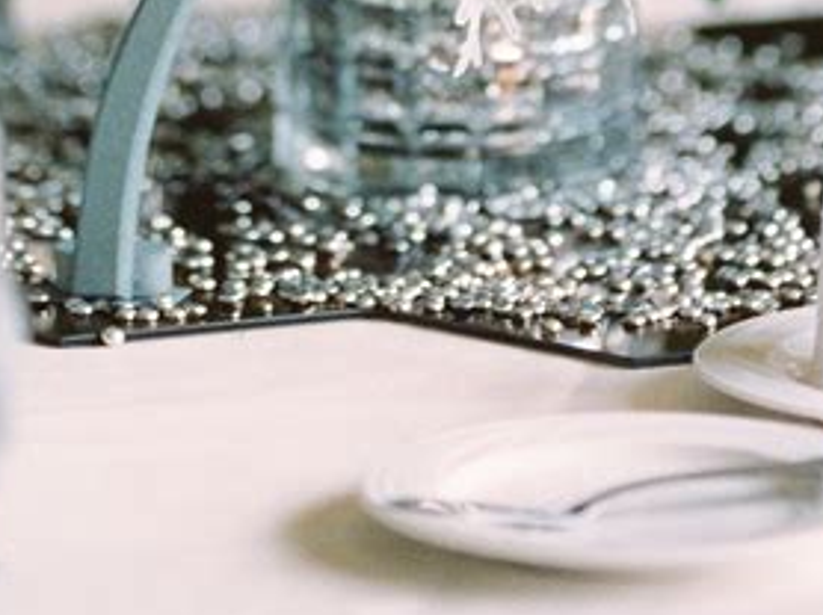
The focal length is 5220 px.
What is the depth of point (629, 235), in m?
1.727
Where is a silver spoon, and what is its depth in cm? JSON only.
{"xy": [720, 477], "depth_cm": 142.4}
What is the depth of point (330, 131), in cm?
180.7
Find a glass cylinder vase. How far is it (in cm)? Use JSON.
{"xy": [418, 84], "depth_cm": 179.5}
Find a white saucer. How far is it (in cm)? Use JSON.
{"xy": [605, 465], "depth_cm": 143.4}
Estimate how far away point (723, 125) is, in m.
1.891
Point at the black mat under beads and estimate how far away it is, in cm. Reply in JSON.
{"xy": [466, 249], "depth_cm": 171.2}
